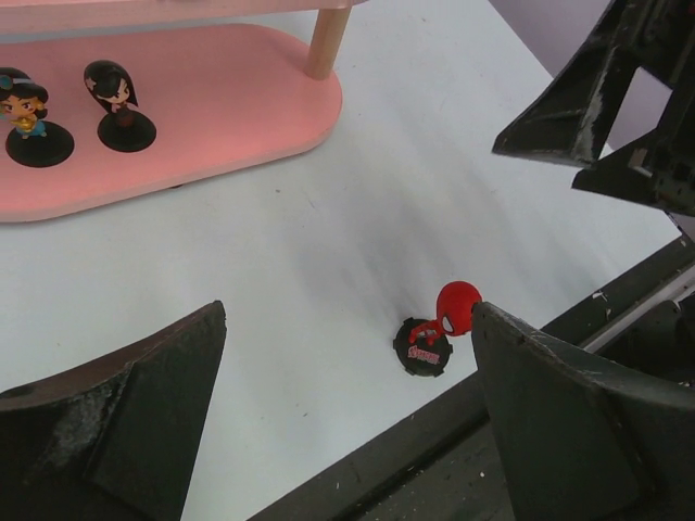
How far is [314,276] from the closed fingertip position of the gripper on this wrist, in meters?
0.253

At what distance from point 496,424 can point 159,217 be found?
345 millimetres

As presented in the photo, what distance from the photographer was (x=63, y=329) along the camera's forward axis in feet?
1.041

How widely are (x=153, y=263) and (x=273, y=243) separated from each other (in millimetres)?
105

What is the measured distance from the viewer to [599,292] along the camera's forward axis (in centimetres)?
52.0

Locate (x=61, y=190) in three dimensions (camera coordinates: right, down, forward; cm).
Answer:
(-23.2, -5.9, 33.7)

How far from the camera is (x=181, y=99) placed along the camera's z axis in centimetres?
40.9

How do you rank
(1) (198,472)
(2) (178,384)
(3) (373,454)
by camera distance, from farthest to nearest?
(3) (373,454) > (1) (198,472) > (2) (178,384)

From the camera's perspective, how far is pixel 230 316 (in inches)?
14.18

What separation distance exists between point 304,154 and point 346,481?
0.321 meters

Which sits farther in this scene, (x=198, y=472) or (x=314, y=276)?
(x=314, y=276)

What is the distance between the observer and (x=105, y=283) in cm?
34.1

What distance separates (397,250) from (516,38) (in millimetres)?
505

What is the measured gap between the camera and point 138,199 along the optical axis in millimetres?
380

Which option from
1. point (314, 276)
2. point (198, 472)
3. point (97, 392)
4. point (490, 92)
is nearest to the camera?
point (97, 392)

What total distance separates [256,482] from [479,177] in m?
0.415

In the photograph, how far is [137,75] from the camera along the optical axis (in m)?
0.405

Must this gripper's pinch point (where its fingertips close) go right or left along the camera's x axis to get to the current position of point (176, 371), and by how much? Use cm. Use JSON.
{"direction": "left", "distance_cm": 4.3}

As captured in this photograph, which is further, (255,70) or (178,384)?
(255,70)

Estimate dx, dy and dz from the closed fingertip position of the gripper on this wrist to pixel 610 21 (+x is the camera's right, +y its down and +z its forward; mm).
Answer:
(129, -137, 56)

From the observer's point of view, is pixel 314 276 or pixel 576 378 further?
pixel 314 276

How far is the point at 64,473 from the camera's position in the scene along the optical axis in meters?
0.068

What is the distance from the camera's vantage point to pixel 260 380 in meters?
0.344

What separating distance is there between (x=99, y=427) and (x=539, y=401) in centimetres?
9.1

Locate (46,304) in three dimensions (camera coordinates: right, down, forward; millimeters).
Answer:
(-233, 31, 321)

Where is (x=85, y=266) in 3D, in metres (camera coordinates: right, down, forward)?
(-0.216, 0.002, 0.341)

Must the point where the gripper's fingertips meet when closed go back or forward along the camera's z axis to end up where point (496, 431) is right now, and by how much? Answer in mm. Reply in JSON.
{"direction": "back", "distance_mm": 25}
